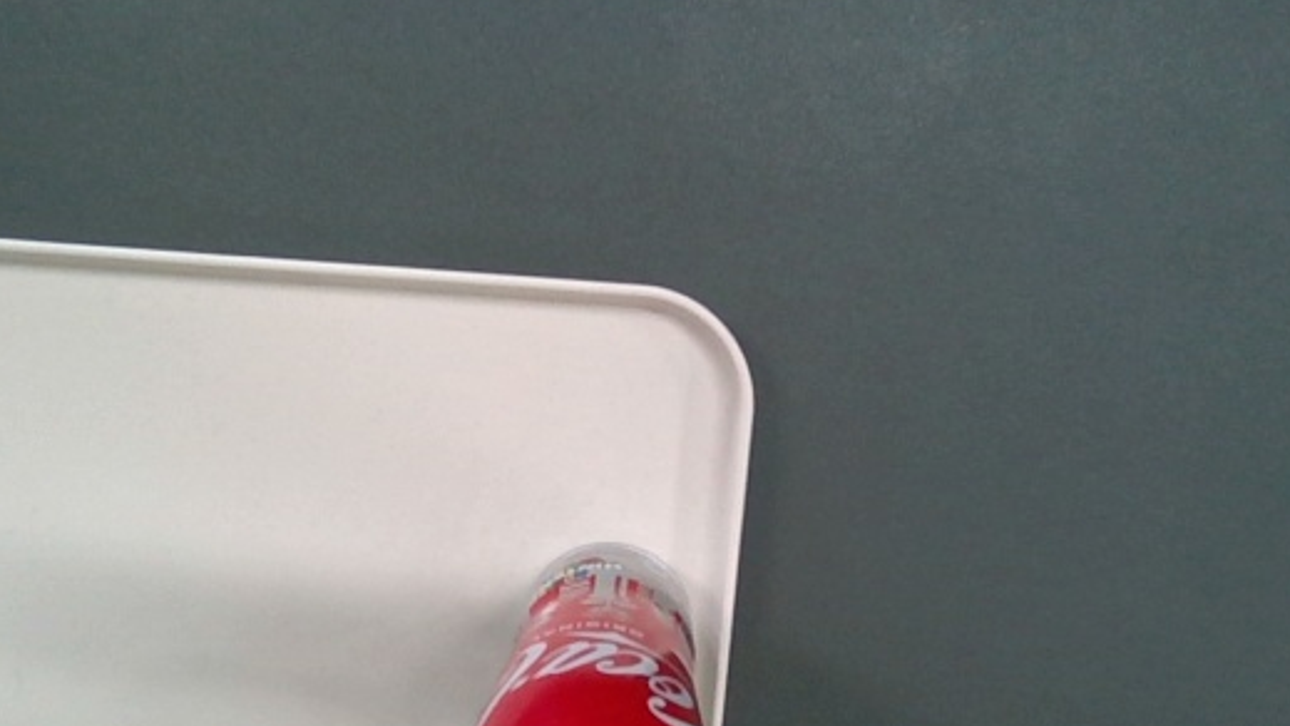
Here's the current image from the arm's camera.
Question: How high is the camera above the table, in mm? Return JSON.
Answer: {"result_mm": 289}

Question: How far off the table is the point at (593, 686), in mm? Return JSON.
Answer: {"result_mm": 115}

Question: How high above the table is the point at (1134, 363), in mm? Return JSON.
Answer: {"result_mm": 0}

